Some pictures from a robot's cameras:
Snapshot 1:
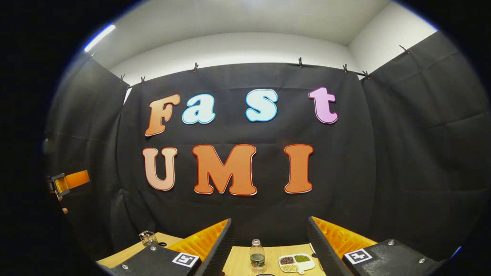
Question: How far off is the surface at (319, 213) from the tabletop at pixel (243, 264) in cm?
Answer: Approx. 49.3 centimetres.

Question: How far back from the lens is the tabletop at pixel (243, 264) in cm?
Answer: Approx. 43.8 centimetres.

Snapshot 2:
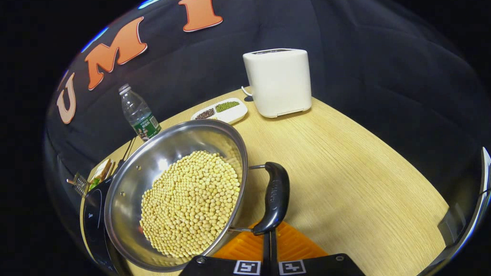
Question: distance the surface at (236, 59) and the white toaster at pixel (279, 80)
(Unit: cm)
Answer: Approx. 39.7 centimetres.

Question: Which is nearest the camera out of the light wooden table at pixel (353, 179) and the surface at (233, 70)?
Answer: The light wooden table at pixel (353, 179).

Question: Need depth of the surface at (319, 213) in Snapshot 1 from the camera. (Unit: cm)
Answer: Approx. 64.2 centimetres.

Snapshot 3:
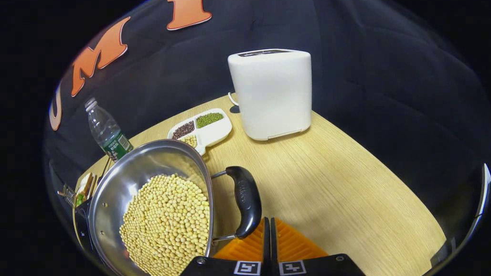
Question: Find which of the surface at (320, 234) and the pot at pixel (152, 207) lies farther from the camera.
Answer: The pot at pixel (152, 207).

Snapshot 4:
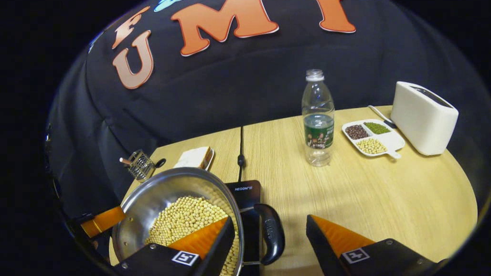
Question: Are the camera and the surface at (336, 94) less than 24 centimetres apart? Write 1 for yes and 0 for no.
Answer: 0

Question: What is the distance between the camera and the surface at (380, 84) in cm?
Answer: Approx. 41.8 centimetres.

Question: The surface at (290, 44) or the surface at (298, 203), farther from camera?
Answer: The surface at (290, 44).

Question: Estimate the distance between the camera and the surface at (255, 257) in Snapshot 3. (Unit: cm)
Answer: Approx. 6.8 centimetres.

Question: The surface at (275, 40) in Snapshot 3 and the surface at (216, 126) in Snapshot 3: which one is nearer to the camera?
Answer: The surface at (216, 126) in Snapshot 3.

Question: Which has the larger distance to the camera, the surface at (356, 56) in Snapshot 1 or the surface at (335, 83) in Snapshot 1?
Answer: The surface at (356, 56) in Snapshot 1.

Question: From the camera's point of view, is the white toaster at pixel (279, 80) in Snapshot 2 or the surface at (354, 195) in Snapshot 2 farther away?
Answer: The white toaster at pixel (279, 80) in Snapshot 2.

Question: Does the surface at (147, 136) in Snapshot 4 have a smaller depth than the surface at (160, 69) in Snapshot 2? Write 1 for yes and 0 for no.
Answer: 0

